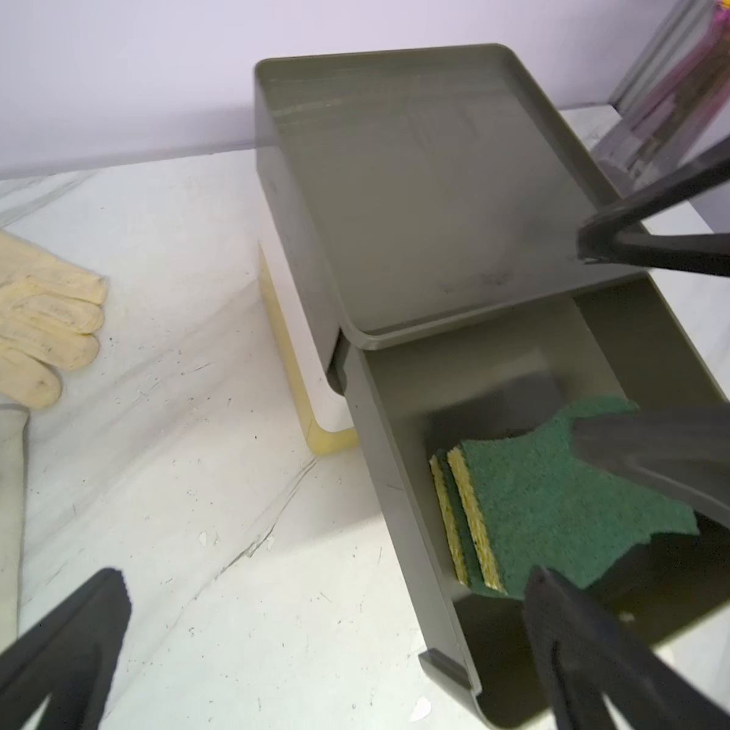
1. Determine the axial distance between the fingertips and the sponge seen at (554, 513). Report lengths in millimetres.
~78 mm
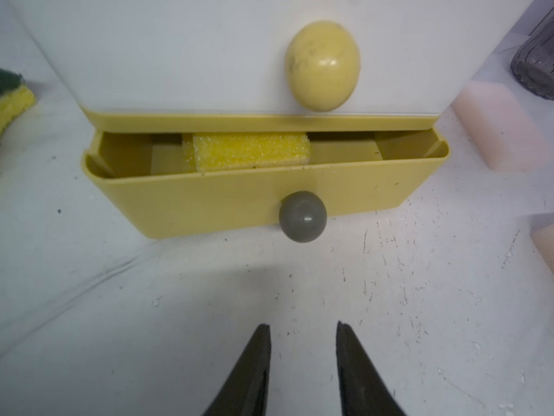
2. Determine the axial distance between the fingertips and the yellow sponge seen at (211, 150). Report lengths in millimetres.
~67 mm
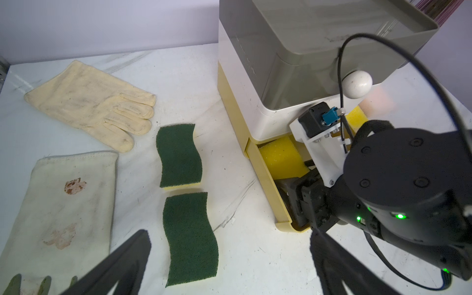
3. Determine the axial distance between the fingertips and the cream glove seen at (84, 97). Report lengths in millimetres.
~294 mm
